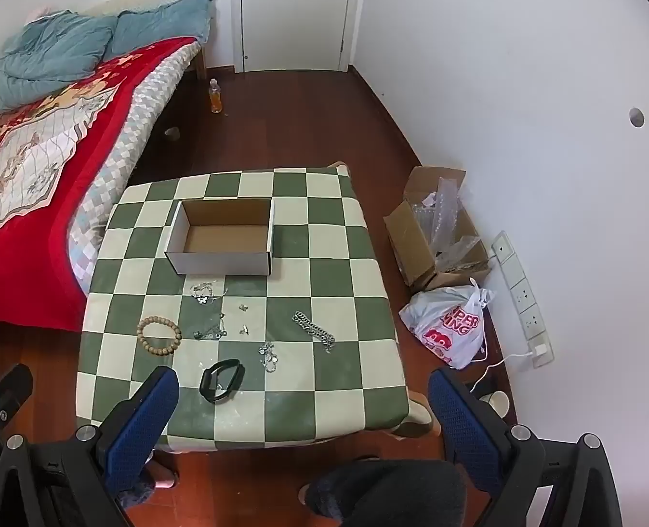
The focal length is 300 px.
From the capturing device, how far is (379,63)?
1.58 metres

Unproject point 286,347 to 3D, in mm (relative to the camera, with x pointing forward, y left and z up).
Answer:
(438, 57, -127)

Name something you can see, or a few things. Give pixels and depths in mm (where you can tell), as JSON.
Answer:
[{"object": "green-checked table", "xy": [354, 390], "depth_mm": 412}, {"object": "black band", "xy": [222, 380]}, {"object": "plastic bag", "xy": [448, 327], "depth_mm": 790}, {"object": "opened carton", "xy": [438, 236], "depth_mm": 1026}, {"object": "paper cup", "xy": [501, 401], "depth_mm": 724}, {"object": "wooden bead bracelet", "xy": [159, 335]}]

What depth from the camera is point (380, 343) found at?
459mm

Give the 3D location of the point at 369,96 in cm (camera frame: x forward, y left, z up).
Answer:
(181.5, -32.5, 116.0)

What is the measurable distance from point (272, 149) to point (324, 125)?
1.250ft

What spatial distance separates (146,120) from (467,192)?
1174 millimetres

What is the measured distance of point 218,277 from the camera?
1.600ft

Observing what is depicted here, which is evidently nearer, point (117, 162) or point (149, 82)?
point (117, 162)

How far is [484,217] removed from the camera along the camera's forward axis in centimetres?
93.0

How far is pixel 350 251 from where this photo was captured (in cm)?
55.1

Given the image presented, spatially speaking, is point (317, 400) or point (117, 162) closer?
point (317, 400)

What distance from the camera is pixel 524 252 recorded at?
2.461 ft

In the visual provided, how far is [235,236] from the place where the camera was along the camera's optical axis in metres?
0.54

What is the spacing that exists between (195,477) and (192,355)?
1.666ft

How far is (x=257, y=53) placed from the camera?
1836mm

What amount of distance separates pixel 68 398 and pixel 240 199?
35.37 inches

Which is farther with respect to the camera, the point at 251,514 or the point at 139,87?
the point at 139,87
